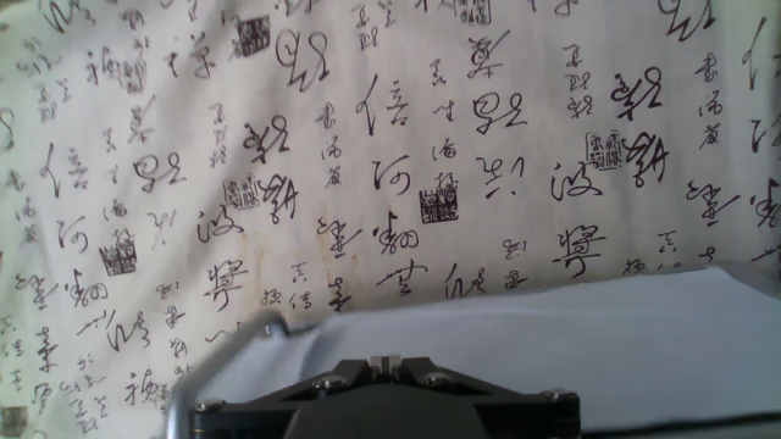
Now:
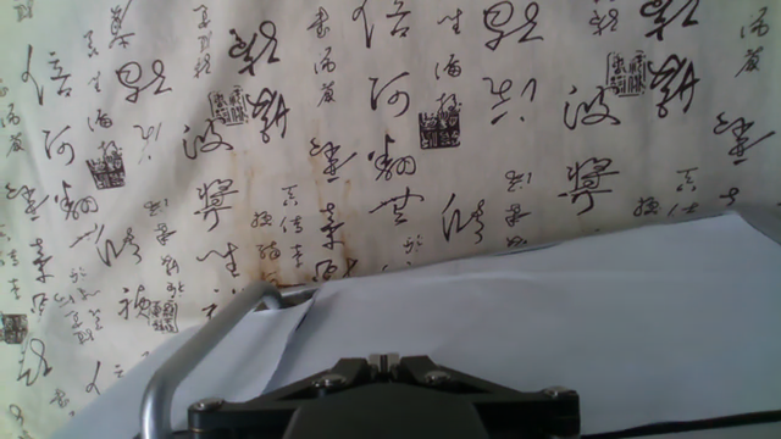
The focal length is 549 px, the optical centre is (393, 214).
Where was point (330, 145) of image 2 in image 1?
[336, 224]
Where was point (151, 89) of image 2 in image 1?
[167, 179]
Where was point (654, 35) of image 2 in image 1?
[625, 117]
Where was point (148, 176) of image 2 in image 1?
[161, 260]
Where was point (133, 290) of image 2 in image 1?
[140, 375]
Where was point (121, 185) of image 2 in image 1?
[132, 271]
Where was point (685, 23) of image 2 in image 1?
[650, 105]
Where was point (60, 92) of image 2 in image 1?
[76, 184]
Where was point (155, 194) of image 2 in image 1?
[167, 277]
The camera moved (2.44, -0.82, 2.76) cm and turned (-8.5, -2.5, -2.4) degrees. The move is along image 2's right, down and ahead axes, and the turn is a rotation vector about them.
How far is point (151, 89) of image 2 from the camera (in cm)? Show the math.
In image 1: (167, 179)
Lens distortion: small
Corrected for the turn = (167, 179) rotated by (8.5, 2.5, 2.4) degrees = (193, 88)
Disparity in x = 193 - 151 = 42 px
Pixels from centre = 193 - 393 = -200 px
Depth = (focal length · move right - pixels from centre · move ahead) / disparity = (549 · 2.44 - (-200) · 2.76) / 42 = (1339.56 - (-552)) / 42 = 1891.56 / 42 = 45.0 cm
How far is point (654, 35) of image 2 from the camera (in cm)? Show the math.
In image 1: (625, 117)
Lens distortion: small
Corrected for the turn = (625, 117) rotated by (8.5, 2.5, 2.4) degrees = (669, 38)
Disparity in x = 669 - 654 = 15 px
Pixels from centre = 669 - 393 = 276 px
Depth = (focal length · move right - pixels from centre · move ahead) / disparity = (549 · 2.44 - 276 · 2.76) / 15 = (1339.56 - 761.76) / 15 = 577.8 / 15 = 38.5 cm
